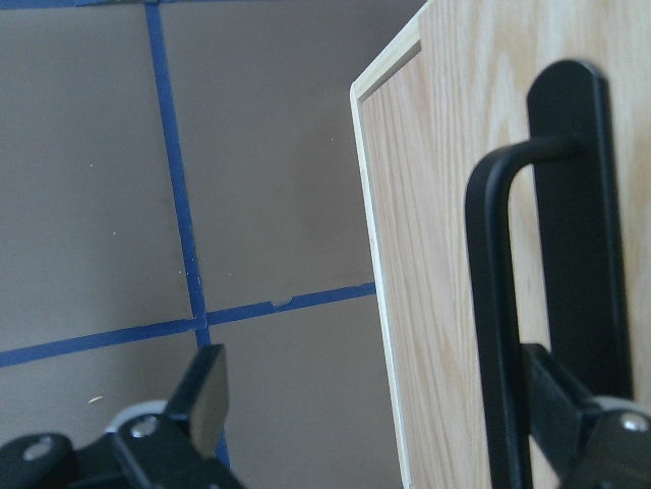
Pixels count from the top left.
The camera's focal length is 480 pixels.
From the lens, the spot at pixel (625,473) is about 3in away.
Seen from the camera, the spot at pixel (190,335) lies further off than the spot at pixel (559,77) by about 7in.
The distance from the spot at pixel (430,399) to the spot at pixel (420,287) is 3in.
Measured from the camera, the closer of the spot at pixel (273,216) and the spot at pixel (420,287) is the spot at pixel (420,287).
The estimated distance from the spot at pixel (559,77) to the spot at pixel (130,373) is 13in.
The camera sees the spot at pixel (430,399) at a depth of 12in.
